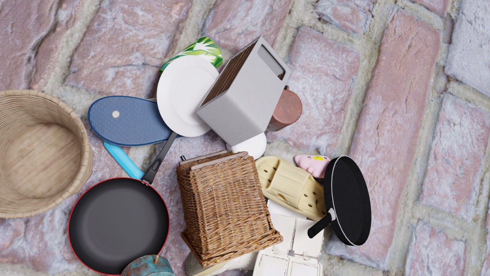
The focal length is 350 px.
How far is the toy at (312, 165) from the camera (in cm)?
91.4
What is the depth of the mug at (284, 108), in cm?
89.9
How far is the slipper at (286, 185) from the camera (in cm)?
86.0
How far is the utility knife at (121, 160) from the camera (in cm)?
82.6
